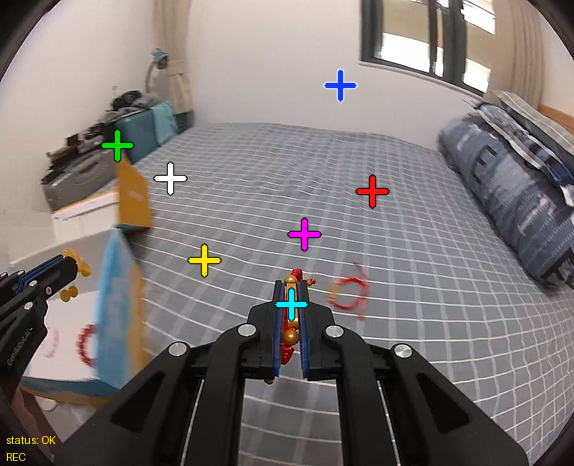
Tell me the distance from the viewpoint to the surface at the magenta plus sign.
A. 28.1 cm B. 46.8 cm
B.
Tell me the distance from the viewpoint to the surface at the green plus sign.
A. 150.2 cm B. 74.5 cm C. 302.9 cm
B.
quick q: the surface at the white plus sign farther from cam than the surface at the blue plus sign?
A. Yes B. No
B.
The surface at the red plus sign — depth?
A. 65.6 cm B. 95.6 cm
A.
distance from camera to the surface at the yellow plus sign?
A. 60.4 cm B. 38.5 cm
B.
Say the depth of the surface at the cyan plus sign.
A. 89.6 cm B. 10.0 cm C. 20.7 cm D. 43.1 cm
B.
